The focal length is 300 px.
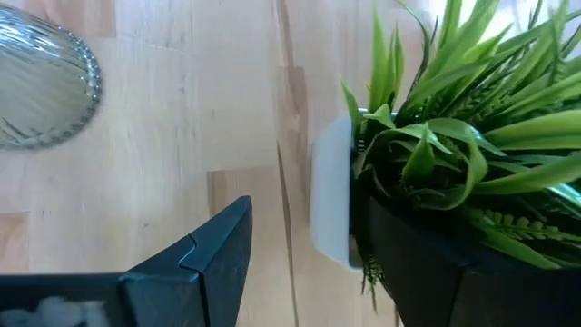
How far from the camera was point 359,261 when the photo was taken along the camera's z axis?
11.1 centimetres

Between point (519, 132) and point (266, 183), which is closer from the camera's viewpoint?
point (519, 132)

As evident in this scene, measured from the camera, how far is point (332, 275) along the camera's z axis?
7.22 inches

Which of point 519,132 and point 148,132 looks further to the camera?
point 148,132

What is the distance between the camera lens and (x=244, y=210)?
9.3cm

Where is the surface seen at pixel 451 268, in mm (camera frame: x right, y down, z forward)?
(35, 23, 63)

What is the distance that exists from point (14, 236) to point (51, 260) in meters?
0.02

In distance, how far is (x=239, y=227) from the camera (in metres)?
0.08

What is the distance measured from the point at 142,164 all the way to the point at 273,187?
7.5cm

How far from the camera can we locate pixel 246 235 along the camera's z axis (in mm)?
93

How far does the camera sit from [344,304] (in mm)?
183

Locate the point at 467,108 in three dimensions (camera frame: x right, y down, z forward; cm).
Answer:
(5.8, -1.7, 9.5)

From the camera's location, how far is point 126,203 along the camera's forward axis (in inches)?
6.22

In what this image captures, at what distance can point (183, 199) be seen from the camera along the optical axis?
0.17 meters

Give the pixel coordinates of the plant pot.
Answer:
(331, 194)

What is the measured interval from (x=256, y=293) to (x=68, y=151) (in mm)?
128
